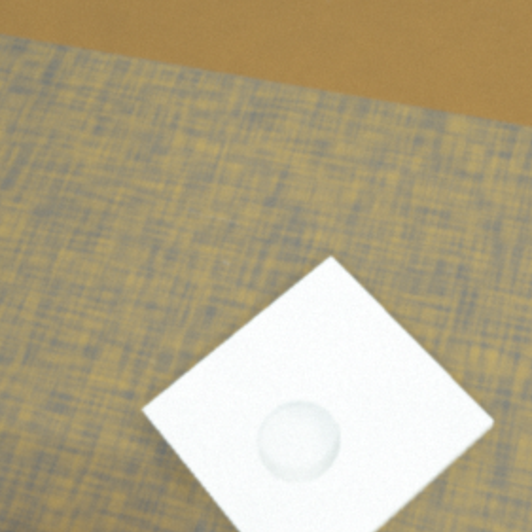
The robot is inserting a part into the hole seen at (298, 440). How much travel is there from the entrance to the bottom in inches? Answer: 0.3 inches
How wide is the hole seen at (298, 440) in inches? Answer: 1.2 inches
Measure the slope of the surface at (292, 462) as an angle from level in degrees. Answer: 0 degrees
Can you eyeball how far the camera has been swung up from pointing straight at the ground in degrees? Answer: 27 degrees
